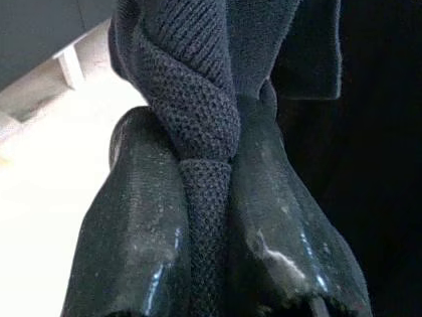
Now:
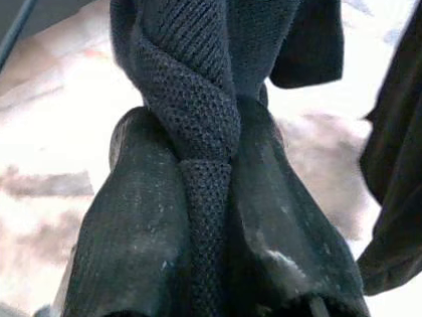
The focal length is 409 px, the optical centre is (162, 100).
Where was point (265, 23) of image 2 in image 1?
on the gripper
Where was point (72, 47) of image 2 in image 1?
out of view
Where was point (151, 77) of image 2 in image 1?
on the gripper
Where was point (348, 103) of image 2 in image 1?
hidden
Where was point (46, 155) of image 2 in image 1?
out of view
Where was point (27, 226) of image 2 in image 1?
out of view
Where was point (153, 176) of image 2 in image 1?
on the gripper
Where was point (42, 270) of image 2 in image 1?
out of view
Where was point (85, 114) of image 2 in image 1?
out of view
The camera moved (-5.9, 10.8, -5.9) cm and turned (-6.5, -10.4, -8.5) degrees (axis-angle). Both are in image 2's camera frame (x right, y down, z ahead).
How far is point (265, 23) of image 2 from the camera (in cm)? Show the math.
Same point in image 1: it moves with the camera, so can't triangulate
Depth by eye: about 8.8 cm
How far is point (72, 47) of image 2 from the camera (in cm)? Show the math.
Same point in image 1: out of view, so can't triangulate
Depth by eye: about 118.3 cm
